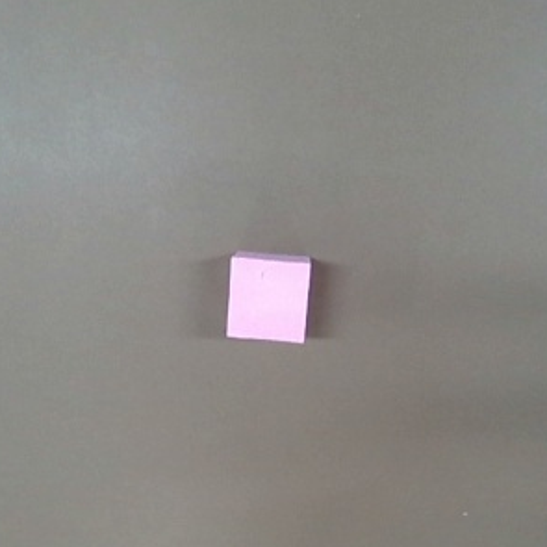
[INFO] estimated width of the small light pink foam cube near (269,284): 5.8cm
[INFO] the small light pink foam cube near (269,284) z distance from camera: 54.7cm
